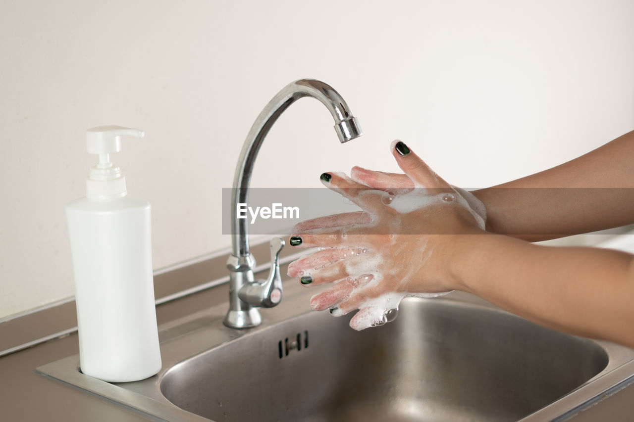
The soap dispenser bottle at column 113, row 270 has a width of 6.4 cm.
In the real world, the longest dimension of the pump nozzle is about 6.0 cm.
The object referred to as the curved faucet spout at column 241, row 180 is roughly 24.5 cm long.
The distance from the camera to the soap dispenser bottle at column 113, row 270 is 83.3 cm.
